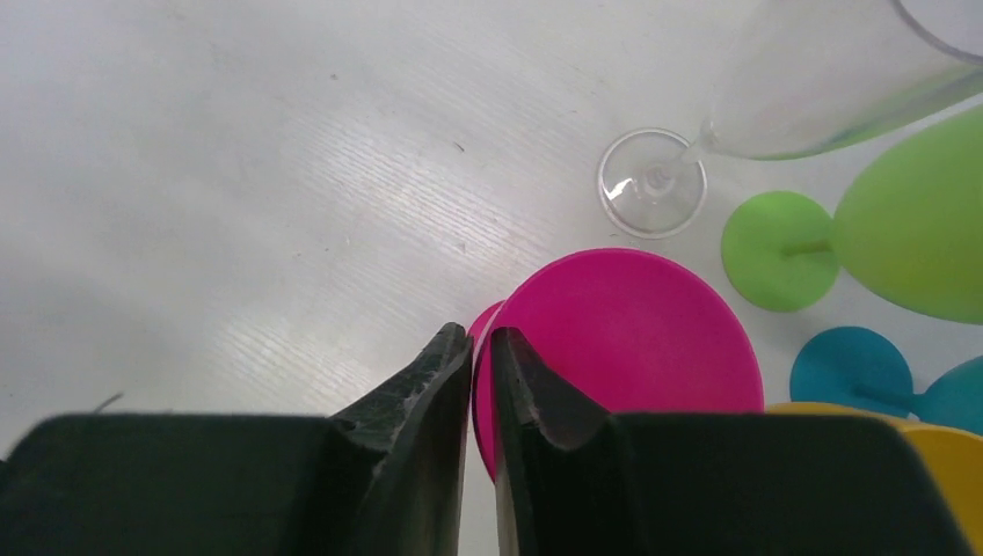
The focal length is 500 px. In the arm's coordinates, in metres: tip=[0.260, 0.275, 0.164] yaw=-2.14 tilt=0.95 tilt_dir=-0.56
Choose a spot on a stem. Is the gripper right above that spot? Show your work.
Stem: pixel (817, 246)
Where the gripper would land: (482, 325)
Offset right in the picture: about 0.203 m
Offset up in the picture: about 0.050 m
Picture right, in the arm's axes = (cos(yaw), sin(yaw)) = (cos(-2.14), sin(-2.14)) = (-0.539, -0.842)
Picture up, in the arm's axes = (-sin(yaw), cos(yaw)) = (0.842, -0.539)
Move = offset right * picture right + offset up * picture up = 0.203 * (-0.539, -0.842) + 0.050 * (0.842, -0.539) = (-0.067, -0.198) m
New position = tip + move = (0.260, 0.275) + (-0.067, -0.198) = (0.193, 0.077) m
Distance to move = sqrt((-0.067)^2 + (-0.198)^2) = 0.209 m
Lined up (within 0.02 m)? 0.209 >= 0.02, so no
